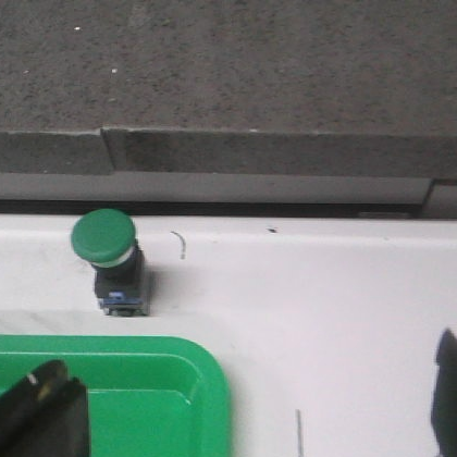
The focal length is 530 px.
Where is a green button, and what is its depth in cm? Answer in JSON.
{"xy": [103, 234], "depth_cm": 31.3}
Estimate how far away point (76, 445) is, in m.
0.111
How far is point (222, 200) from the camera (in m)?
0.418
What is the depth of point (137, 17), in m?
0.411
